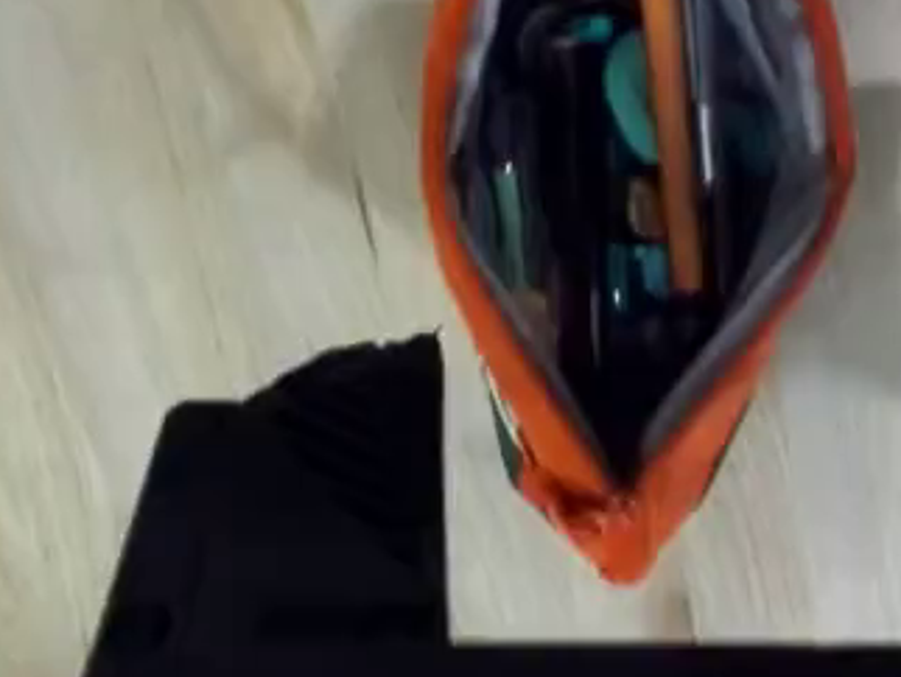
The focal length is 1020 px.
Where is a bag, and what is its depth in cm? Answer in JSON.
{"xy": [639, 132], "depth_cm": 30.4}
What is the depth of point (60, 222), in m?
0.386
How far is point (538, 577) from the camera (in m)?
0.414
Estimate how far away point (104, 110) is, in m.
0.369
